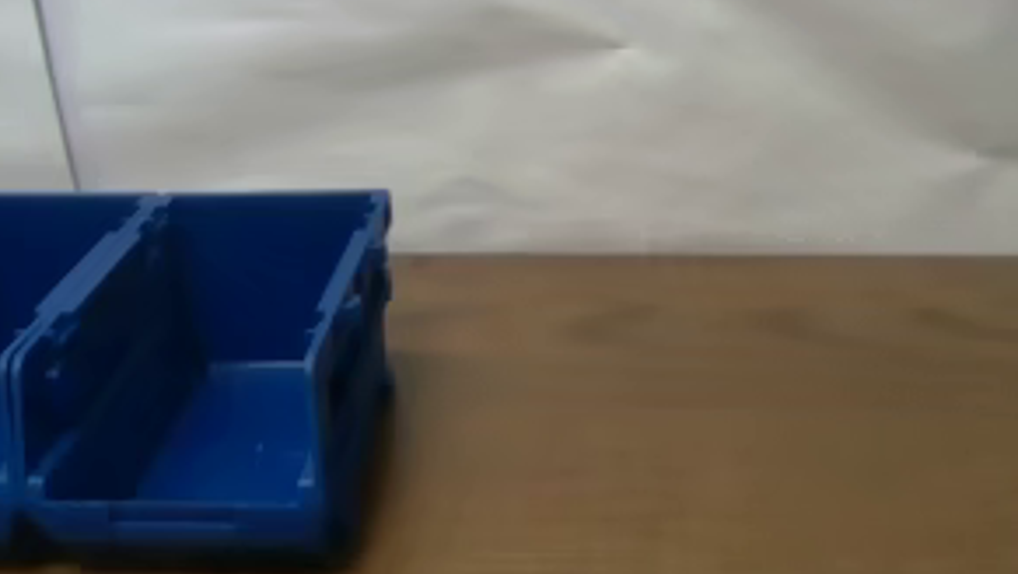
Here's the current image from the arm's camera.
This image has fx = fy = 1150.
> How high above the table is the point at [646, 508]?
0 mm.
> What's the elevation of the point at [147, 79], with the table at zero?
102 mm.
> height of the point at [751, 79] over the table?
101 mm.
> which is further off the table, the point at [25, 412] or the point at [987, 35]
The point at [987, 35].
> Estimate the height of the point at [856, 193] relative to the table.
44 mm.
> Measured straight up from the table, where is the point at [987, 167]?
56 mm.
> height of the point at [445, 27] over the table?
127 mm.
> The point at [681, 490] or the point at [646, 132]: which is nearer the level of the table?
The point at [681, 490].
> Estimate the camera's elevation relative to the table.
247 mm.
